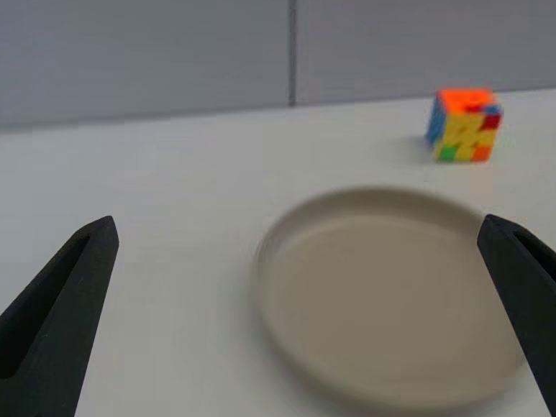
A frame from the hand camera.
> Is the cube at (465, 120)'s width bigger than 20 centimetres? Answer yes or no.
No.
> Which one's further back, the cube at (465, 120) or the plate at (385, 318)?
The cube.
> Estimate the true distance between the cube at (465, 120) and the plate at (385, 318). Round it.
25 centimetres.
